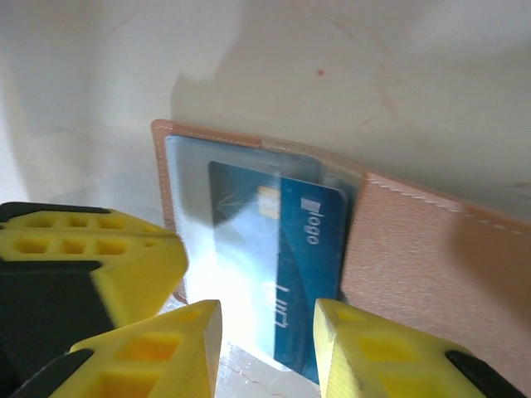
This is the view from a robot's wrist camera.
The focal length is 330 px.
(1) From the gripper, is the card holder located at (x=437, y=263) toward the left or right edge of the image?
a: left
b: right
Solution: b: right
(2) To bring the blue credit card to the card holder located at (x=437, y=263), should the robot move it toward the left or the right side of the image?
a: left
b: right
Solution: b: right
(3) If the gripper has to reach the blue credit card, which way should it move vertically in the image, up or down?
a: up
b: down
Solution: a: up
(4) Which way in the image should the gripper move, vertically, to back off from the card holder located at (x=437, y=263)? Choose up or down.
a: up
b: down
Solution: b: down
